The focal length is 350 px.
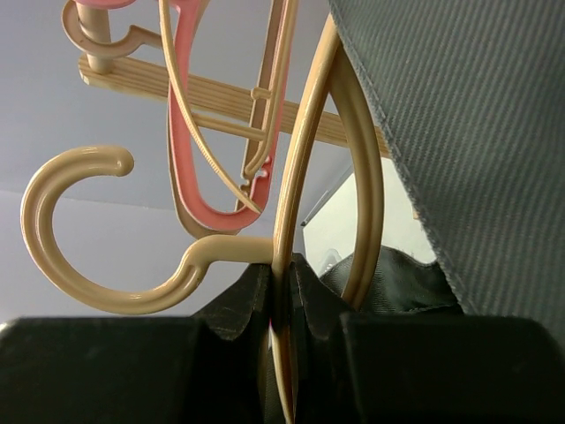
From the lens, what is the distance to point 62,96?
0.692 meters

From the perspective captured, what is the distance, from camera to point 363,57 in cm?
9.4

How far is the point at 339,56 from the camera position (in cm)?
10.0

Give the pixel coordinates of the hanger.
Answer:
[305, 159]

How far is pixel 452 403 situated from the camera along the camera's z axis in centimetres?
2.9

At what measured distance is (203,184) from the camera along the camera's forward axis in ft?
3.217

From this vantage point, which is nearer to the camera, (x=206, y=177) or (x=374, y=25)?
(x=374, y=25)

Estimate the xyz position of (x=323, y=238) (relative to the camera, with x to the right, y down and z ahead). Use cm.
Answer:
(12.5, 8.2, 101.5)

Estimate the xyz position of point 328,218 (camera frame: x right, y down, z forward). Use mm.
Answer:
(139, 23, 1005)

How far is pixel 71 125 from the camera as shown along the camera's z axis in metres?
0.757

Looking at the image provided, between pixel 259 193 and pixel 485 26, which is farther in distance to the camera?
pixel 259 193

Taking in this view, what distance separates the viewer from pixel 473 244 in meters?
0.090

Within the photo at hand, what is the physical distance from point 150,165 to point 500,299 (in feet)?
2.961

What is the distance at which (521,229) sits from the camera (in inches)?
3.39

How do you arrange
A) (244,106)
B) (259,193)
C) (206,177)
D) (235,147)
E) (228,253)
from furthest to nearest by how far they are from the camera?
(206,177), (235,147), (244,106), (259,193), (228,253)

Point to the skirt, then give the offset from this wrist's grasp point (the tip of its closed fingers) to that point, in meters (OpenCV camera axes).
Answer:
(477, 132), offset (0.054, -0.039, -0.060)

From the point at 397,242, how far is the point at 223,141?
461 mm

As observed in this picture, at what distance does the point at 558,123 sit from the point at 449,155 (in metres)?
0.024
